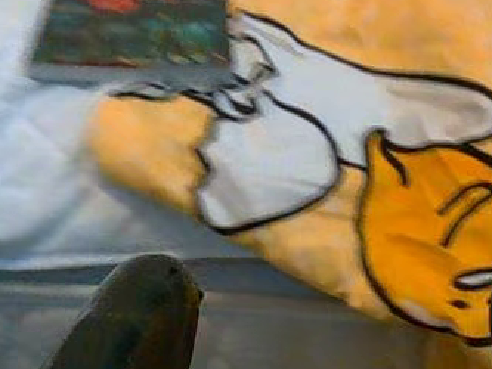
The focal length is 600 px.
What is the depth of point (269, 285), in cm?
38.3
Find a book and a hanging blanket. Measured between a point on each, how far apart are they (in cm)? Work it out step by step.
Book: pixel (133, 12), depth ≈ 44.8 cm
Hanging blanket: pixel (436, 177), depth ≈ 36.3 cm
Difference in the image plane ≈ 24.7 cm
Depth difference = 44.8 − 36.3 = 8.5 cm
Straight-line distance = √(difference in the image plane² + depth difference²) = √(24.7² + 8.5²) = 26.1 cm
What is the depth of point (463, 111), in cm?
37.5
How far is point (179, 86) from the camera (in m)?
0.398
